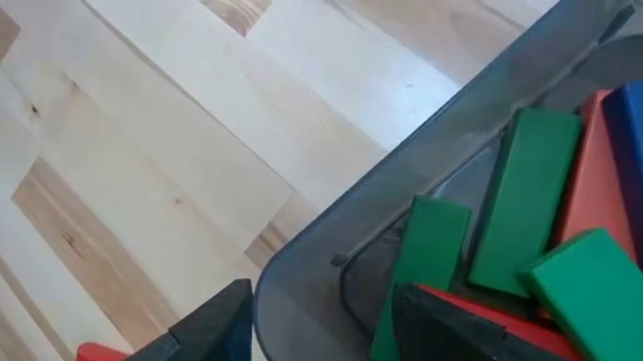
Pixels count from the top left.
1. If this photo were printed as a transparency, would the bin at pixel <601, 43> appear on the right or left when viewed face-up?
right
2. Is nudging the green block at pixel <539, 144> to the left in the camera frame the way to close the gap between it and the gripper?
yes
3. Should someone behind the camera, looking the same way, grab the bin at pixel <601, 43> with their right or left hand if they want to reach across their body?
left
